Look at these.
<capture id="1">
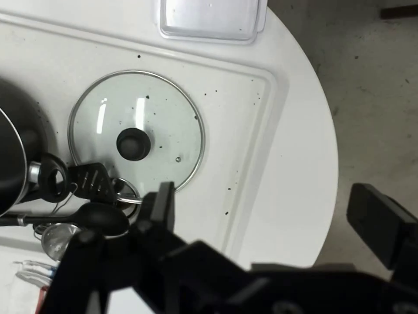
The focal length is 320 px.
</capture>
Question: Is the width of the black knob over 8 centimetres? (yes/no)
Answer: no

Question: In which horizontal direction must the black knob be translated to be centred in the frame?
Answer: right

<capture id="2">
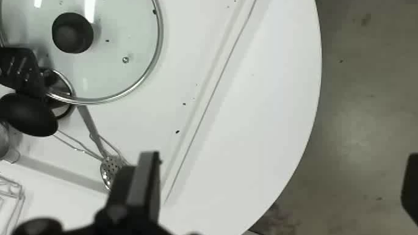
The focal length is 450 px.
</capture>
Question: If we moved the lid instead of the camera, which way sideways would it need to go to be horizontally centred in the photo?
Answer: right

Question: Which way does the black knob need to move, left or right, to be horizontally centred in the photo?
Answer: right

